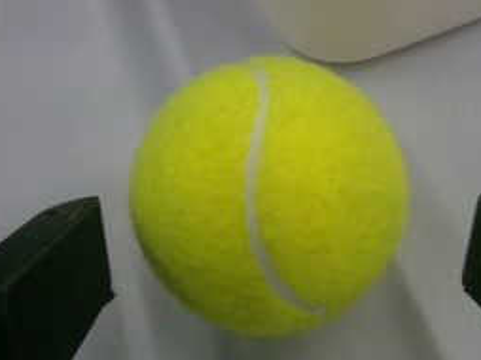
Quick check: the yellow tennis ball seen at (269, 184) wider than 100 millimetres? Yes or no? No
